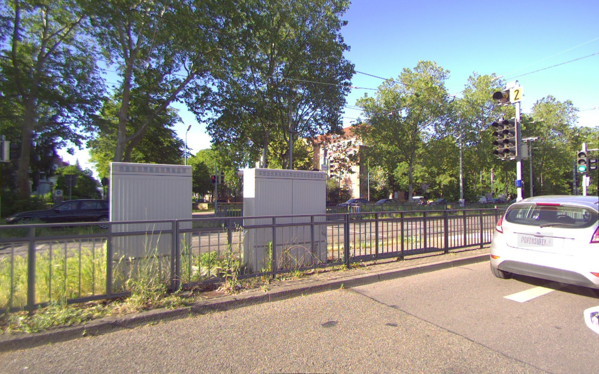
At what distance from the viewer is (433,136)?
41.2m

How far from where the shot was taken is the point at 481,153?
40.1 meters

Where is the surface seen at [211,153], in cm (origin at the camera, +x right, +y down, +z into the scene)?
(-1993, -753, 6735)

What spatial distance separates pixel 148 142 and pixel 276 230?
3900 centimetres

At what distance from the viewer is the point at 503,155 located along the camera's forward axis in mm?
9318

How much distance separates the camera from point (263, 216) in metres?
4.71

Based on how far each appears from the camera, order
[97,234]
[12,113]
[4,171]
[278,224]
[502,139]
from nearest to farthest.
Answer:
1. [97,234]
2. [278,224]
3. [502,139]
4. [12,113]
5. [4,171]

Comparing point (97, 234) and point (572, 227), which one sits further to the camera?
point (572, 227)

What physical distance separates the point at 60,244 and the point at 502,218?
34.6 ft

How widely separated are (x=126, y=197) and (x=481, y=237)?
30.5 feet

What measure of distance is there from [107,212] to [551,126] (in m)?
67.0

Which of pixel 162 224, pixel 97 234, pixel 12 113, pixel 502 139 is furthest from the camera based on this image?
pixel 12 113

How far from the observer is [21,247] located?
26.1ft

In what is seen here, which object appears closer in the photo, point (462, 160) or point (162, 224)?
point (162, 224)

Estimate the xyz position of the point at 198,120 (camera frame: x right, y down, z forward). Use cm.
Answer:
(-728, -469, 2164)

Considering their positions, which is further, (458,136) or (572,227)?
(458,136)

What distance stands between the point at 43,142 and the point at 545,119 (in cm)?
7502

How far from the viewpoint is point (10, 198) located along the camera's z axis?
18486mm

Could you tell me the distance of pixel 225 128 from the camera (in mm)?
24184

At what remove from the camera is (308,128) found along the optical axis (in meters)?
32.2

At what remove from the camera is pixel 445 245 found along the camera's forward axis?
22.5 feet

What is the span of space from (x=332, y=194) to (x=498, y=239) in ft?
145

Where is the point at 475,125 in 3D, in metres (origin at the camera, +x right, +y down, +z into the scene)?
(23.71, -8.43, 41.99)
